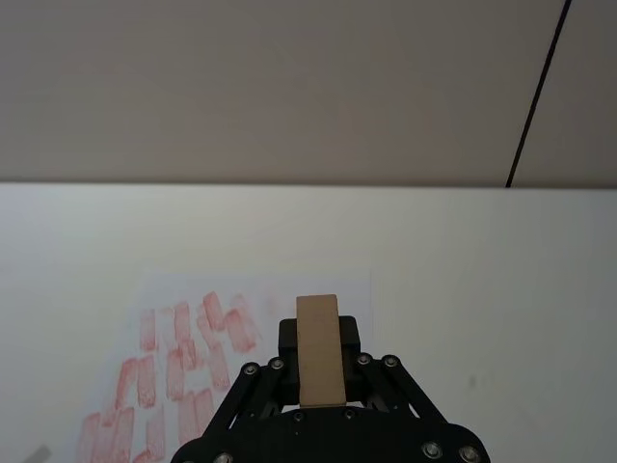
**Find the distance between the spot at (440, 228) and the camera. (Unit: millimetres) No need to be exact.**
I'd say 352 mm.

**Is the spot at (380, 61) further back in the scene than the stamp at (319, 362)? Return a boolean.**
true

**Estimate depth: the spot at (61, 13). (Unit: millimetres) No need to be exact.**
I'd estimate 330 mm.

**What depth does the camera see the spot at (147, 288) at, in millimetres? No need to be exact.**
340 mm.

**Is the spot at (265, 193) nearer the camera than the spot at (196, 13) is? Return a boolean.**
false

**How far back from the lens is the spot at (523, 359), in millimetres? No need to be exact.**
About 267 mm from the camera.

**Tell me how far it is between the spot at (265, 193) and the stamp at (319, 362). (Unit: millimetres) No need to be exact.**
The distance is about 281 mm.

